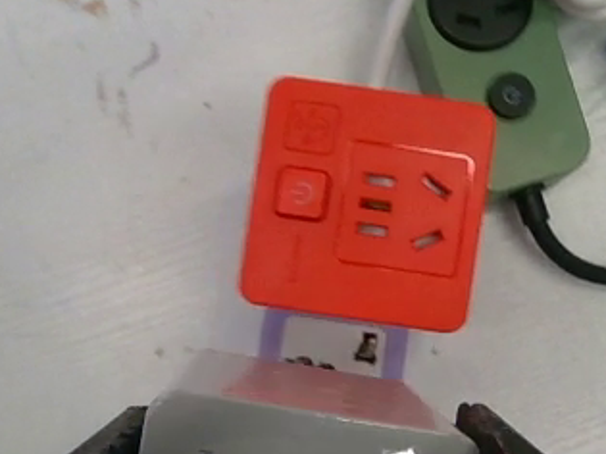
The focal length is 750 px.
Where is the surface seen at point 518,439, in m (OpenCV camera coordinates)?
(0.035, 0.034, 0.117)

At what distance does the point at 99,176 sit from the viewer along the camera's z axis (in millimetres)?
289

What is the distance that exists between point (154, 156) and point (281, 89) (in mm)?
107

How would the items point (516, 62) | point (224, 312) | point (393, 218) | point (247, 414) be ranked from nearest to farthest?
point (247, 414)
point (393, 218)
point (516, 62)
point (224, 312)

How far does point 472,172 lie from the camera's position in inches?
7.48

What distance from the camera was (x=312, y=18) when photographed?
29.3 centimetres

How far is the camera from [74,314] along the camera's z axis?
283 millimetres

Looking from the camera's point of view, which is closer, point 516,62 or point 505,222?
point 516,62

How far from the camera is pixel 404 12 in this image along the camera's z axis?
26.7cm

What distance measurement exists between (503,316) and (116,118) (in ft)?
0.536

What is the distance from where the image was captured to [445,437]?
0.110 m

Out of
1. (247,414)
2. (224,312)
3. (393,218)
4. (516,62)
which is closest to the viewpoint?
(247,414)

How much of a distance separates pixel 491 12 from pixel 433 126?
0.293 feet

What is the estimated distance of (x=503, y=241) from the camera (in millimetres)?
280

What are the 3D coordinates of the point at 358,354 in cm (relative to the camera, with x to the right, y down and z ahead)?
(1.9, 4.2, 24.6)

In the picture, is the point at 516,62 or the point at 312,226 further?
the point at 516,62

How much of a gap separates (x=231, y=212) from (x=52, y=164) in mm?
69

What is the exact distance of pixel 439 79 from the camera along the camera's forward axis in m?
0.260

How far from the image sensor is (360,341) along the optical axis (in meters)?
0.245

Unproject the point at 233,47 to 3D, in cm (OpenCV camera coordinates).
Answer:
(-2.6, -6.8, 29.3)

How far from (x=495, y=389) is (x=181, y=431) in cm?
18.9

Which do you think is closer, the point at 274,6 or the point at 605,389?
the point at 605,389
